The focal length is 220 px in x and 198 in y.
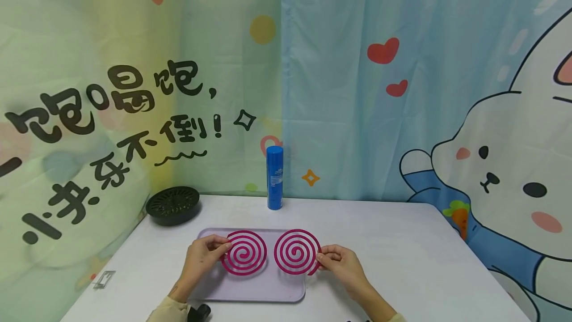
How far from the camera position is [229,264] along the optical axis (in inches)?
21.27

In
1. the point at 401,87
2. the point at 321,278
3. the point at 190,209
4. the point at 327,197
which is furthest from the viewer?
the point at 327,197

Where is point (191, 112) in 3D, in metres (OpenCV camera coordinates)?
(-0.262, -0.165, 0.669)

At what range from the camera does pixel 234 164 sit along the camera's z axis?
30.79 inches

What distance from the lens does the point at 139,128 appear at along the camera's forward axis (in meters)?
0.609

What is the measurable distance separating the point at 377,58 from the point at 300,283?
65.1 centimetres

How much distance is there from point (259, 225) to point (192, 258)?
24.9 cm

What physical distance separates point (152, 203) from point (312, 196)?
541mm

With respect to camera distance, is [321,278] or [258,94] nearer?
[321,278]

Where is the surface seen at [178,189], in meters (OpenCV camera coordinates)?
(-0.341, 0.108, 0.757)

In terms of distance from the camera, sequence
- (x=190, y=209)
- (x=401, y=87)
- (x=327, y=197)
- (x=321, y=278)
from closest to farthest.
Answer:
(x=321, y=278) < (x=401, y=87) < (x=190, y=209) < (x=327, y=197)

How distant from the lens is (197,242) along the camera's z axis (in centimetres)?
50.5

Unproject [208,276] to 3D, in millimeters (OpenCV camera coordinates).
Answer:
(-170, 311, 535)

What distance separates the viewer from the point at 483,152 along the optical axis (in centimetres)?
60.5

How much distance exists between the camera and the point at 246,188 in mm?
821

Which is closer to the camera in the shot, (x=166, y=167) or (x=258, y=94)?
(x=258, y=94)

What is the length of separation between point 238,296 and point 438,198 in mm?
701

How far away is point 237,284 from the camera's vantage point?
527mm

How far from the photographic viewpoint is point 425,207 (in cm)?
76.9

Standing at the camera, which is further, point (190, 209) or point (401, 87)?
point (190, 209)

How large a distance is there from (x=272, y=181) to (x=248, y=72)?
0.352m

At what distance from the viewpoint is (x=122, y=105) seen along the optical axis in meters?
0.548

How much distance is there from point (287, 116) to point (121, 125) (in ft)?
1.455
